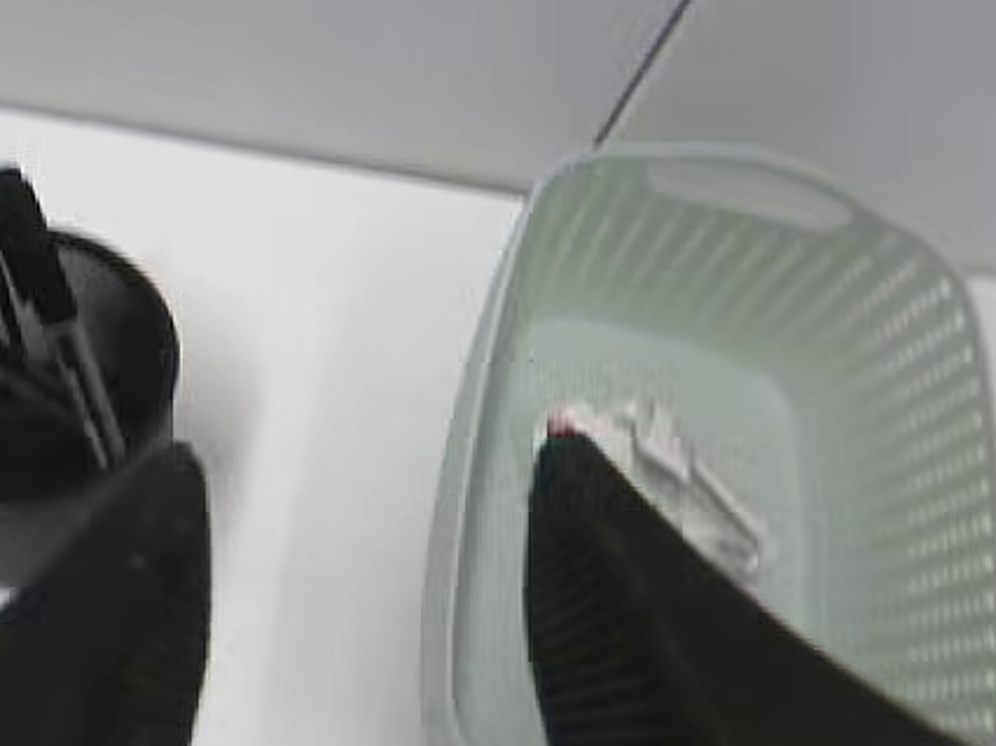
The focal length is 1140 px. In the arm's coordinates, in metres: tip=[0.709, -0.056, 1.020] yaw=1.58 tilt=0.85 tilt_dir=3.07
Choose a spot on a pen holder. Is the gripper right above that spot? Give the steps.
Pen holder: pixel (1, 499)
Going straight down, the gripper lands at: (288, 699)
Gap right in the image ≈ -0.073 m
Gap up in the image ≈ 0.039 m
Image right, in the arm's axes = (cos(yaw), sin(yaw)) = (cos(1.58), sin(1.58)) = (-0.009, 1.000)
Image up, in the arm's axes = (-sin(yaw), cos(yaw)) = (-1.000, -0.009)
Move = gap right × image right + gap up × image up = -0.073 × (-0.009, 1.000) + 0.039 × (-1.000, -0.009) = (-0.038, -0.073) m
Target = tip + move = (0.709, -0.056) + (-0.038, -0.073) = (0.671, -0.129) m
Length of the move = √((-0.038)² + (-0.073)²) = 0.082 m
Lined up (within 0.02 m)? 0.082 ≥ 0.02, so no
